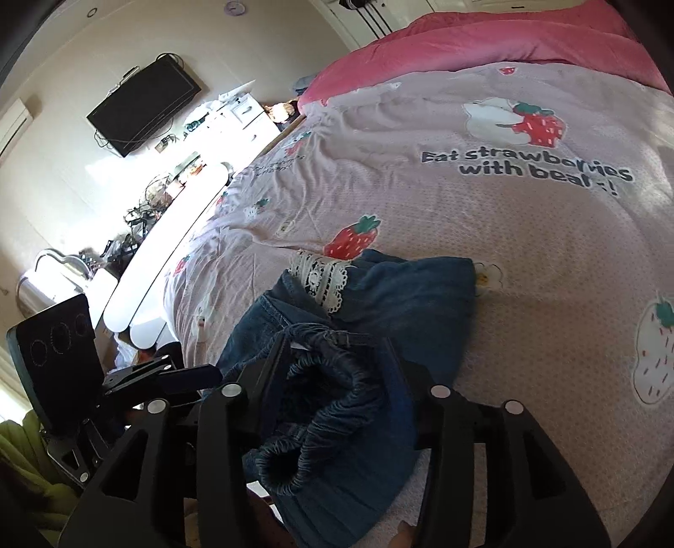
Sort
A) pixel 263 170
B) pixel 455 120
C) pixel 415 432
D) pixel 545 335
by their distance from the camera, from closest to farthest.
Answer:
pixel 415 432 → pixel 545 335 → pixel 455 120 → pixel 263 170

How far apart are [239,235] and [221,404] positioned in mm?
450

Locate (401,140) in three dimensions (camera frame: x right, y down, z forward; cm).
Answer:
(10.1, -20.8, 34.2)

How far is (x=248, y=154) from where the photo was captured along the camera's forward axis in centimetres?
152.9

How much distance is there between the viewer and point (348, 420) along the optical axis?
0.11 m

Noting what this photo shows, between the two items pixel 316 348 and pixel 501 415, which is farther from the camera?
pixel 316 348

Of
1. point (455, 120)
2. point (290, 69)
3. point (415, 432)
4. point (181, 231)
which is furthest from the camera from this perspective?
point (290, 69)

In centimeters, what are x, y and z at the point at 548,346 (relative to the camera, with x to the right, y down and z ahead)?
(12.2, 3.9, 10.6)

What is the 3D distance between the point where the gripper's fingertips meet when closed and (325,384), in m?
0.02

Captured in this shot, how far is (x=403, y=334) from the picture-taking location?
0.477ft

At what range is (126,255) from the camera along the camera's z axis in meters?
1.20

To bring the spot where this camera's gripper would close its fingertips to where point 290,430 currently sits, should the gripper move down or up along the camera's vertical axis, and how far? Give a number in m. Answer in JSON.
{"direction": "down", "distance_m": 0.047}

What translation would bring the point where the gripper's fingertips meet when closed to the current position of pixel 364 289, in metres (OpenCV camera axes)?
(0.020, -0.029, 0.049)

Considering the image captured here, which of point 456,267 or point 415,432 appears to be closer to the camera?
point 415,432

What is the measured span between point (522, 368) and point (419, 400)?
8.9 cm

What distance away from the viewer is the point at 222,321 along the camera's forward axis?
33.6cm

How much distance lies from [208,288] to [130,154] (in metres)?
1.63

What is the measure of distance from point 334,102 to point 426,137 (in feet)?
1.69

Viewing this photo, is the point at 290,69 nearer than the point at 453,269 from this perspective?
No

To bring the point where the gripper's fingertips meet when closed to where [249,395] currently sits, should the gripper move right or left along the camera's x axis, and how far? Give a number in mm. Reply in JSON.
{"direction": "left", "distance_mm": 29}

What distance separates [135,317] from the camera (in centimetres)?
114.5

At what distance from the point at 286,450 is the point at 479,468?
0.11 metres

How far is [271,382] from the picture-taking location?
3.28 inches

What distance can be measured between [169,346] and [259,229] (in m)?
0.29

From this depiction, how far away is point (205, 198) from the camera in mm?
1388

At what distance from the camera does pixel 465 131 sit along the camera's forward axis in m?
0.27

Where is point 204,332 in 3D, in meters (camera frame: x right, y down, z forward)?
(-0.198, 0.083, 0.352)
